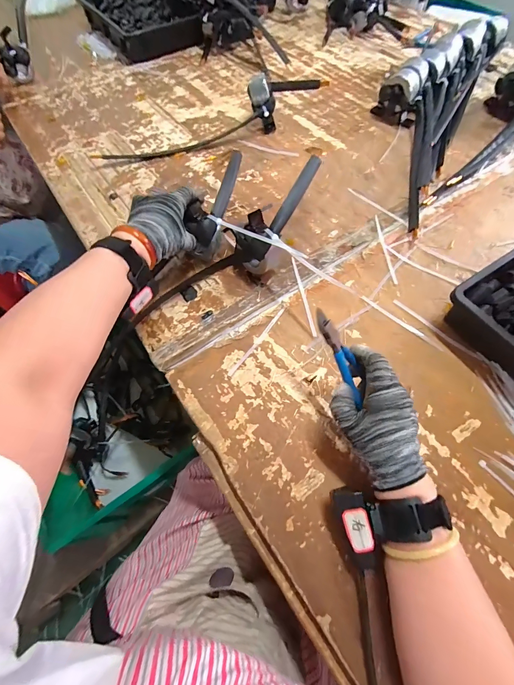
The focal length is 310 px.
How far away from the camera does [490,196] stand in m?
0.563

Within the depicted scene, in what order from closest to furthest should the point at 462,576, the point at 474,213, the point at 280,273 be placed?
the point at 462,576, the point at 280,273, the point at 474,213

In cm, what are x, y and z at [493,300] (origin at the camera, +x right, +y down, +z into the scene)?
(33.1, -5.8, 43.3)

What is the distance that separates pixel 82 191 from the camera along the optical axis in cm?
58.8

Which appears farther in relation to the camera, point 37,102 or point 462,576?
point 37,102

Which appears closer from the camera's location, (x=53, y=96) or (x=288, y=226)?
(x=288, y=226)

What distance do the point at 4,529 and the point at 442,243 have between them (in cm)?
63.2

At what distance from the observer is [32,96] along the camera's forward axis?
0.749m

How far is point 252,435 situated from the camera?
388mm

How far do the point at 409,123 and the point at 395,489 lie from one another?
28.94 inches

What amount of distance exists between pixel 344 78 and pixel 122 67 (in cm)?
58.0

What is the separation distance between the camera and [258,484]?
36.2cm

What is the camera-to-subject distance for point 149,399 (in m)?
0.942

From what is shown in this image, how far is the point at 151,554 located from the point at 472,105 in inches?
42.46

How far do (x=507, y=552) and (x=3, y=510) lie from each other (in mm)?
455

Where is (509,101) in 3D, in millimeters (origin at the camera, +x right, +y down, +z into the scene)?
(520, -497, 637)

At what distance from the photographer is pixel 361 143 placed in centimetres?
64.4

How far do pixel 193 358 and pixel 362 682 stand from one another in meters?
0.377

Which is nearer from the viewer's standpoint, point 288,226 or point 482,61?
point 288,226

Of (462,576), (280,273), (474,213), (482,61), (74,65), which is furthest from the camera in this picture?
(74,65)

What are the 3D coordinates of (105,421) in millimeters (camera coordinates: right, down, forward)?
(-438, 229, 896)

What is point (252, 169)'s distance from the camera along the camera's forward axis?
0.613m

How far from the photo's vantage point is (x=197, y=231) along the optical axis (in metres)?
0.451
